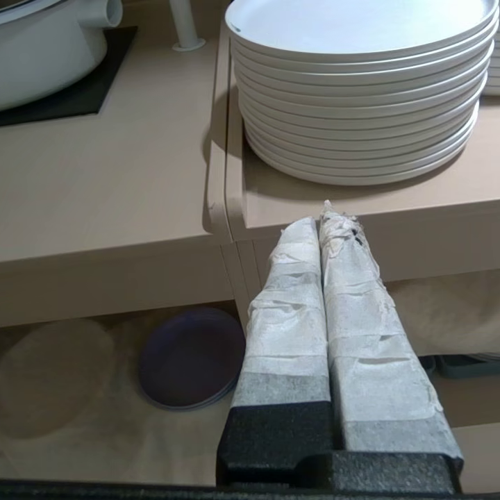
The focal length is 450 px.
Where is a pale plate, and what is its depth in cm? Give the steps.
Position in the image: (299, 30)
Edge pixels: (230, 31), (479, 31)
Apparent size = 479 − 230 = 249 px
Physical size ≈ 19.9 cm
Distance = focal length × physical size / apparent size = 450 × 19.9 / 249 = 36.0 cm
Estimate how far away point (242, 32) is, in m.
0.38
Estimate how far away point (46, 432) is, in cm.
72.5
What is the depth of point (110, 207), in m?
0.43
